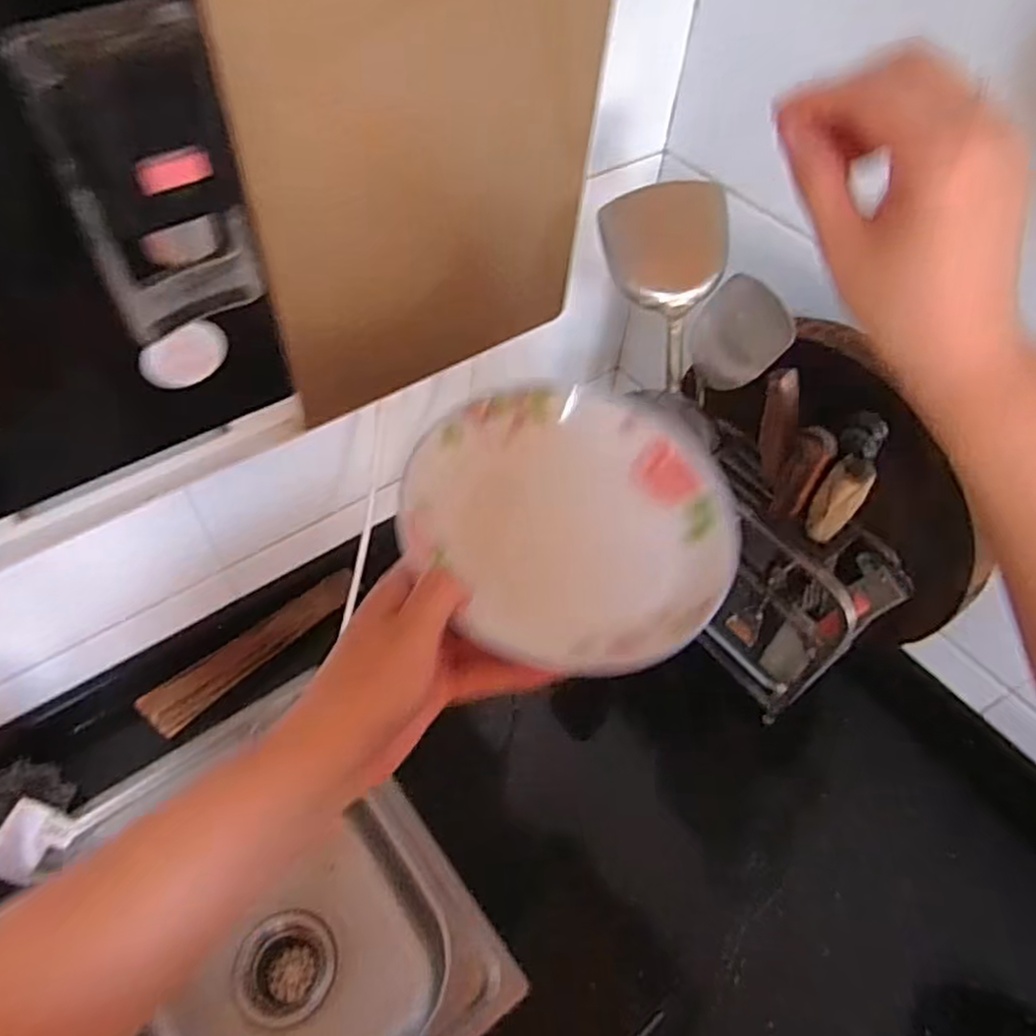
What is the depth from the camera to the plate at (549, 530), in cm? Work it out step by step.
Edges: (396, 536), (741, 536)
Physical size across the view ≈ 19.0 cm
Size in pixels = 741 − 396 = 345 px
Focal length ≈ 710 px
Depth = focal length × physical size / size in pixels = 710 × 19.0 / 345 = 39.1 cm
